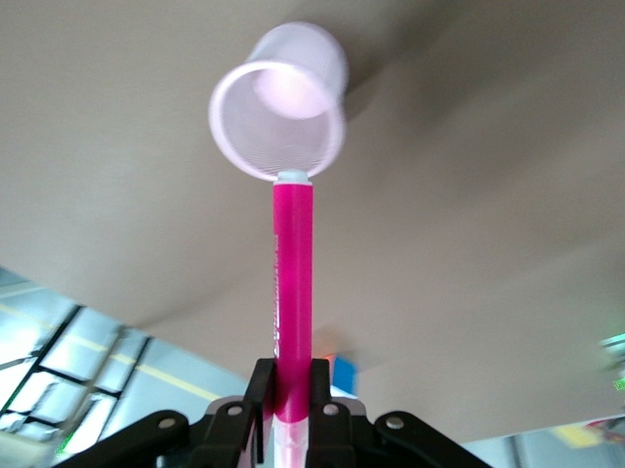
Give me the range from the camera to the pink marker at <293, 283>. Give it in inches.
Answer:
About 5.6 in from the camera.
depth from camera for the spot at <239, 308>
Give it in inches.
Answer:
I'd say 22.9 in.
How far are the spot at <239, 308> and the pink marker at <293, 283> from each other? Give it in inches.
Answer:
They're about 18.2 in apart.
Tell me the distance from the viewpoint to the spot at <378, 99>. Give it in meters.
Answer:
Around 0.332 m.
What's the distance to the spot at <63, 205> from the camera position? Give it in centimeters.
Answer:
Approximately 46.6 cm.
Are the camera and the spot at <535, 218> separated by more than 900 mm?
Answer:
no
